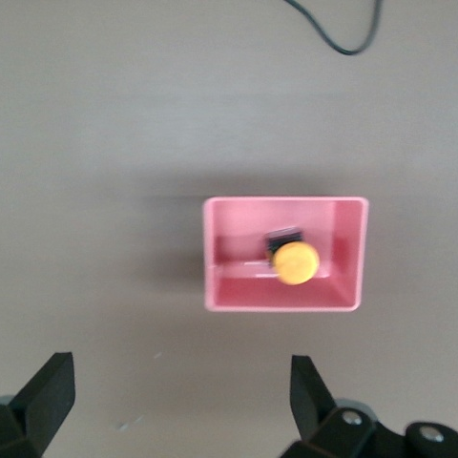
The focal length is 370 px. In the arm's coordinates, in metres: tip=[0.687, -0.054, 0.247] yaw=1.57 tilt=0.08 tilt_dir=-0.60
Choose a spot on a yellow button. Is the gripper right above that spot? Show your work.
Yellow button: at (296, 261)
Going straight down, the gripper lands at: (204, 261)
Offset right in the image ≈ 0.082 m
Offset up in the image ≈ 0.001 m
Image right, in the arm's axes = (cos(yaw), sin(yaw)) = (cos(1.57), sin(1.57)) = (0.001, 1.000)
Image up, in the arm's axes = (-sin(yaw), cos(yaw)) = (-1.000, 0.001)
Move = offset right · image right + offset up · image up = 0.082 · (0.001, 1.000) + 0.001 · (-1.000, 0.001) = (-0.001, 0.082) m
Target = tip + move = (0.687, -0.054) + (-0.001, 0.082) = (0.686, 0.028) m
Length of the move = √((-0.001)² + 0.082²) = 0.082 m
Lined up (within 0.02 m)? 0.082 ≥ 0.02, so no
